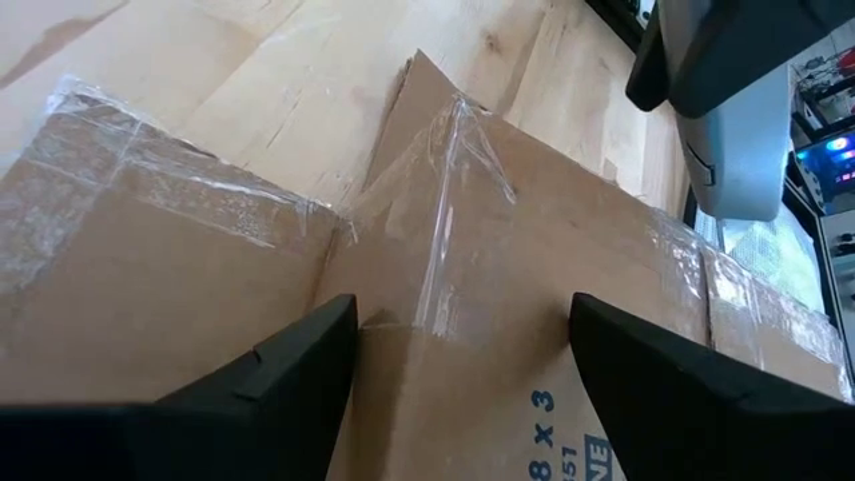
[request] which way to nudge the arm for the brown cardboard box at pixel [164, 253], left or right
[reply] left
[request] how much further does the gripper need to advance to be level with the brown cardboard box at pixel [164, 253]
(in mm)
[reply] 39
